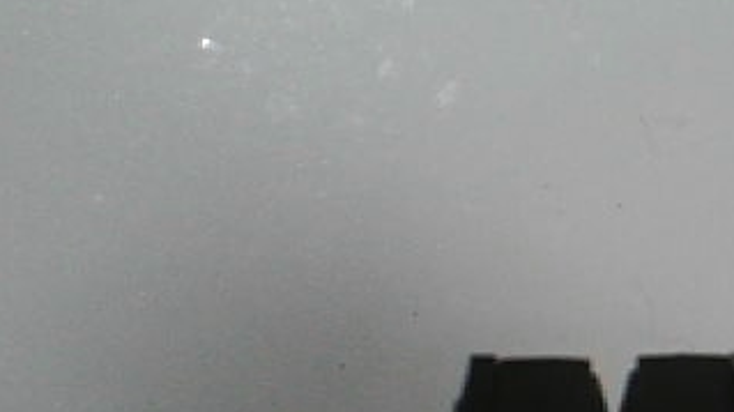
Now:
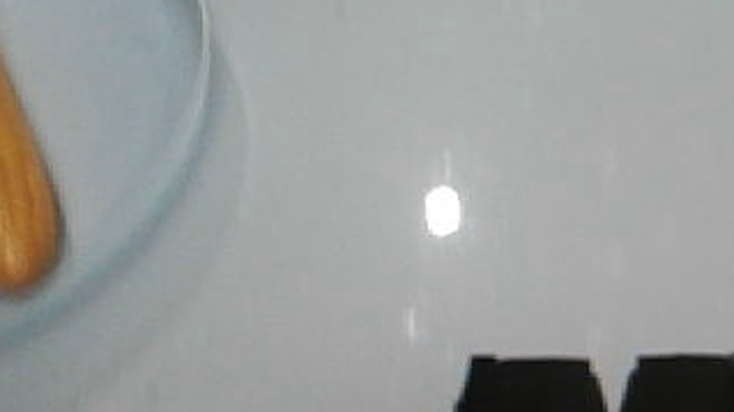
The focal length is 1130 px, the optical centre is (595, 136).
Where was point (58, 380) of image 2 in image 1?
out of view
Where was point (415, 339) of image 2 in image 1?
[212, 83]
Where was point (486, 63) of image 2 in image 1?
out of view
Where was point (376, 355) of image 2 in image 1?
[173, 95]
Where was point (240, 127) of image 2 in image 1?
out of view
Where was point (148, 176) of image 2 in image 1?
out of view
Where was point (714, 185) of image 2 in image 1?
out of view
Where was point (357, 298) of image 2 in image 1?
[155, 41]
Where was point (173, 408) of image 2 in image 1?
out of view
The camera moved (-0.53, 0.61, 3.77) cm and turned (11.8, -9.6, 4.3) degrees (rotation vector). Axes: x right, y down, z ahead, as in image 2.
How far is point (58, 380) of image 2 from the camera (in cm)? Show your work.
In image 1: out of view, so can't triangulate
Depth by eye ≈ 34.7 cm
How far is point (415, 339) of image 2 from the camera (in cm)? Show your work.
In image 1: (212, 83)
Lens distortion: small
Corrected for the turn = (212, 83) rotated by (-11.8, 9.6, -4.3) degrees = (416, 336)
Shift in y = 336 − 339 = -3 px, too small to triangulate
Depth by eye ≈ 34.5 cm
